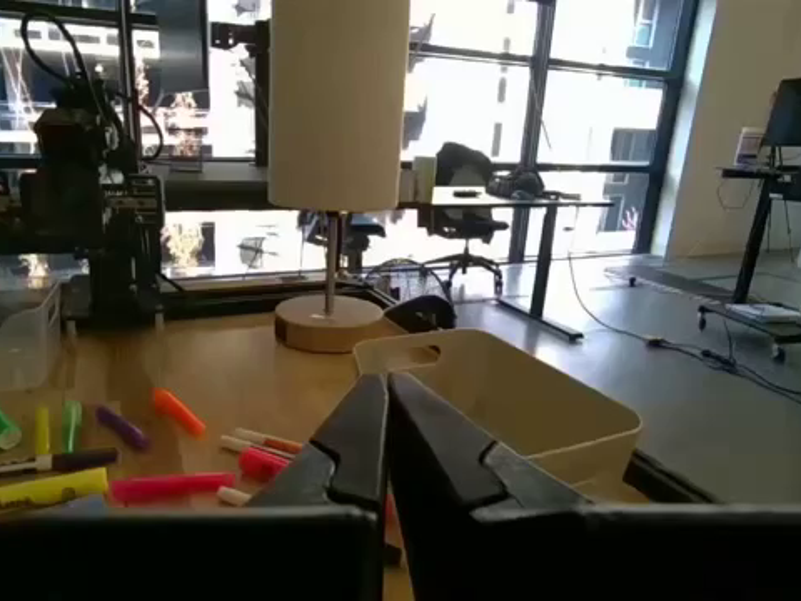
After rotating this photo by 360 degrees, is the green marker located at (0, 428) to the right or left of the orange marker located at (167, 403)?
left

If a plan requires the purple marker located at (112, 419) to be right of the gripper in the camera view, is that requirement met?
no

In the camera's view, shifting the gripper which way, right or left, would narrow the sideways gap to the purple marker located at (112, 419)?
left

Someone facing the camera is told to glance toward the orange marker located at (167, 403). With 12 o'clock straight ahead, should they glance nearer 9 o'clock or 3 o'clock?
3 o'clock

